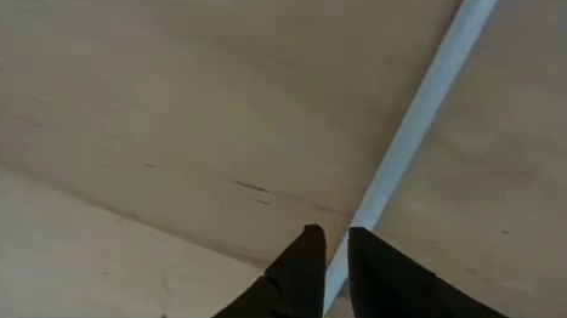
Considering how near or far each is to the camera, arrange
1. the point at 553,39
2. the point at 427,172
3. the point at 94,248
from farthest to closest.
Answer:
1. the point at 94,248
2. the point at 427,172
3. the point at 553,39

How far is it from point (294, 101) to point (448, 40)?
4.5 centimetres

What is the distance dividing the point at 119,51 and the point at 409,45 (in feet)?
0.262

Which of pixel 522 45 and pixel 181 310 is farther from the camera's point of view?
pixel 181 310

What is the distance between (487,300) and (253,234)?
0.300ft

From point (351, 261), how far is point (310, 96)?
48 millimetres

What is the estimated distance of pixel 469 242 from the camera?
130mm

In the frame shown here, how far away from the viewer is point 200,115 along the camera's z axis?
0.120 m

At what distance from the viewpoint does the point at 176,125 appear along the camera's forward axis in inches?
4.81

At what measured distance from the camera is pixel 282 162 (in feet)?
0.406

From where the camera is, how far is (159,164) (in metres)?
0.129

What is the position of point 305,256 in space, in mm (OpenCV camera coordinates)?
(5, 21, 82)

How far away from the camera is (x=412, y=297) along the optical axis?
2.50 inches

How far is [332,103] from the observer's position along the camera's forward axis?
0.114 metres

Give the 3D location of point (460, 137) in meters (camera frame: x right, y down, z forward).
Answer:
(0.053, -0.006, 0.114)

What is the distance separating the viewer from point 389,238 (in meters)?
0.132

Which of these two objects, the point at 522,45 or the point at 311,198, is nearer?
the point at 522,45
